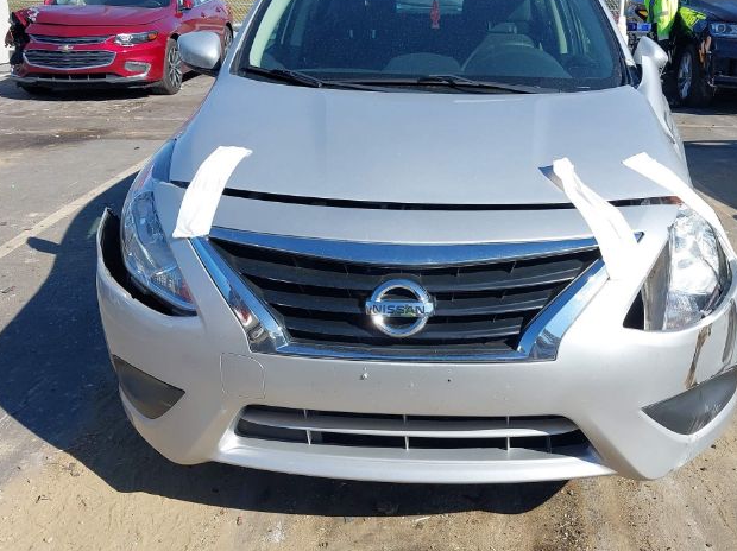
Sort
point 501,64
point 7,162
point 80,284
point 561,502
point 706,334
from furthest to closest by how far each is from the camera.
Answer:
point 7,162 > point 80,284 > point 501,64 > point 561,502 > point 706,334

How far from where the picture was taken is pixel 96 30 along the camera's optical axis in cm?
1075

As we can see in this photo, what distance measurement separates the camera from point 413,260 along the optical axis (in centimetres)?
231

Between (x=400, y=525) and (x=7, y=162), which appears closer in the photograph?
(x=400, y=525)

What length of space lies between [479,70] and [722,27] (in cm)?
739

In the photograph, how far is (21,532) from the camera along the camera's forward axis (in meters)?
2.81

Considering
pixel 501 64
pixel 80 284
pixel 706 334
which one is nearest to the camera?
pixel 706 334

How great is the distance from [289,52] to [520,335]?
6.24 feet

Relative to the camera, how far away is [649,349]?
2345mm

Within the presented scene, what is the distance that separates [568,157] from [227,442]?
134 centimetres

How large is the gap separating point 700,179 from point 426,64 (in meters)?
4.32

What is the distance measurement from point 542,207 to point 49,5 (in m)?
10.8

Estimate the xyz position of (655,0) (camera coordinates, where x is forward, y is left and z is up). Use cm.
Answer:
(1073, -358, 343)

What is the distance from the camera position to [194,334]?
2408mm

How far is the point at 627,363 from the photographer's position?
2320 millimetres

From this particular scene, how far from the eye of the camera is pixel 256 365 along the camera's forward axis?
92.7 inches

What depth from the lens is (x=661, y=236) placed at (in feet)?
7.97

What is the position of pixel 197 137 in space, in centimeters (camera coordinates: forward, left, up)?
(295, 57, 46)

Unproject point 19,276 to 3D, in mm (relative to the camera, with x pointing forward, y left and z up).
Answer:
(4916, 1920, -1)

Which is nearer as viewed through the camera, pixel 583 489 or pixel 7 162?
pixel 583 489

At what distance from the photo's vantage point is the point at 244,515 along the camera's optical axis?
2885 millimetres

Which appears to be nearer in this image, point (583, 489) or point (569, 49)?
point (583, 489)

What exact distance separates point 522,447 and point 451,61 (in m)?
1.79
